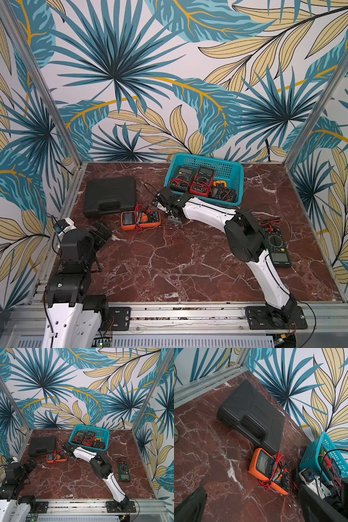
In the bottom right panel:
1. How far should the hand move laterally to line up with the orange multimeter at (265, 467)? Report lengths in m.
Right: 0.040 meters
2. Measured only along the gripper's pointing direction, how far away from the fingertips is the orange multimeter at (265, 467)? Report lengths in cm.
16.4 centimeters
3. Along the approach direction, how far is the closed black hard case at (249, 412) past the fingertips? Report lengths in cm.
25.1 centimeters
